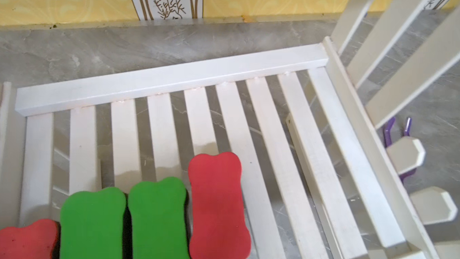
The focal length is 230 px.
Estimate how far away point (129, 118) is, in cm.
19.2
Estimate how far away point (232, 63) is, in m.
0.21
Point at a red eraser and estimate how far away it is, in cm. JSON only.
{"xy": [219, 242], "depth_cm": 14.2}
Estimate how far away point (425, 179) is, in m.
0.34
